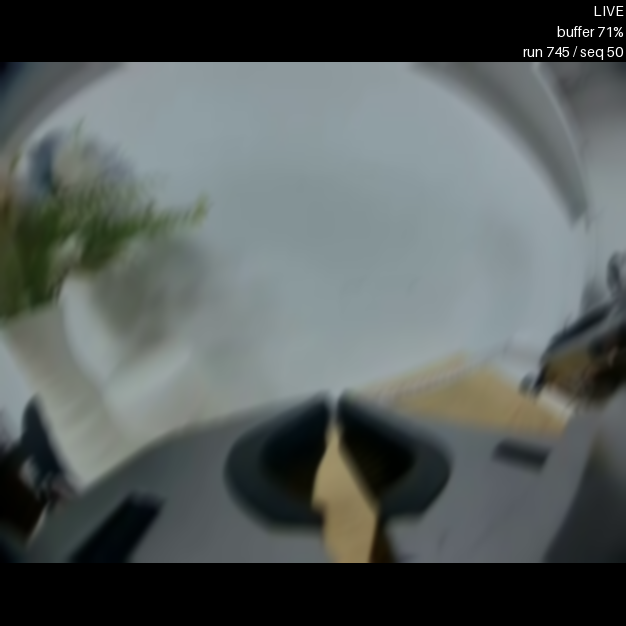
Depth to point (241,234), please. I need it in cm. 16.6 centimetres.
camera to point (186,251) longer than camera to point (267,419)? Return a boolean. True
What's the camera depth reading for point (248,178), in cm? 15.2 centimetres.
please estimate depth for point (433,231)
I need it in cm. 20.3 centimetres.
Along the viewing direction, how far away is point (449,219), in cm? 20.4 centimetres.
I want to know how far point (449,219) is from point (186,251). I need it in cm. 34.7 centimetres.
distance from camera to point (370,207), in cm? 18.2 centimetres.
